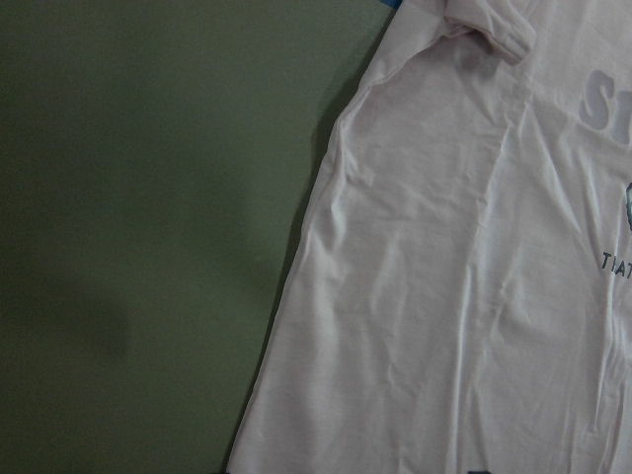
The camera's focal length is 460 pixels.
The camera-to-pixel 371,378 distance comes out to 238mm.
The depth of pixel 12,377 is 179mm.
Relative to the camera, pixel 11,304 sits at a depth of 176mm.
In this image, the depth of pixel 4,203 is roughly 172mm.
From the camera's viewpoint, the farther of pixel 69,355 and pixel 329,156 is pixel 329,156.
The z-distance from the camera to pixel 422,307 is 245mm.
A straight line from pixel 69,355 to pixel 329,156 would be 140mm long.
